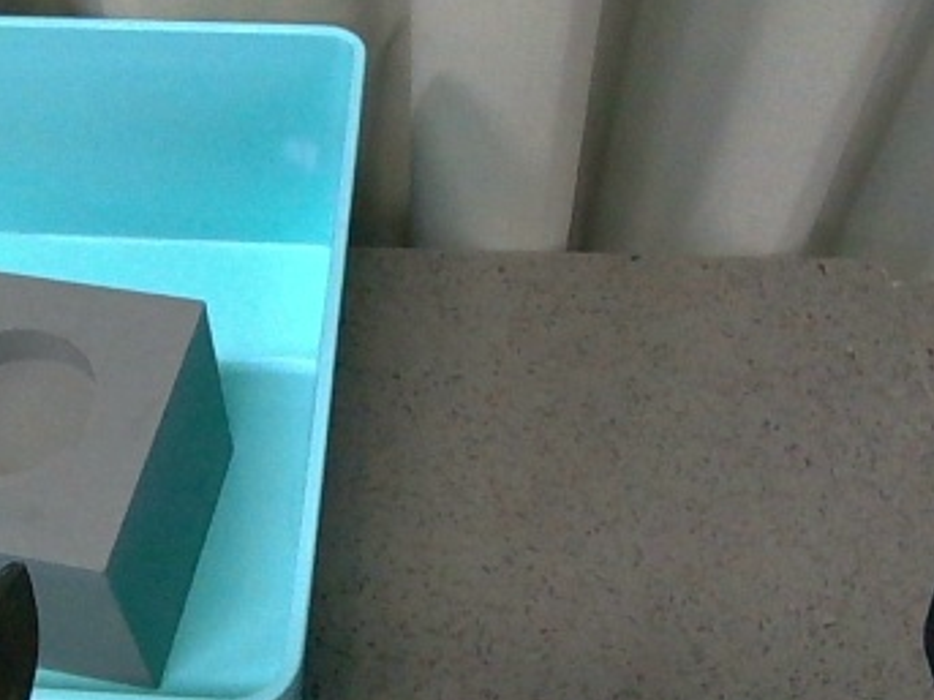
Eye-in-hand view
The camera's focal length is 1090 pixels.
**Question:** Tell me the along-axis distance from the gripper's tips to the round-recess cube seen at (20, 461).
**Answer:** 6.5 in

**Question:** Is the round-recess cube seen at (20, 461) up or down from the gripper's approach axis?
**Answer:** down

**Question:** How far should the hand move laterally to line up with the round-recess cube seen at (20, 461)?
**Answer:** 4.1 in left

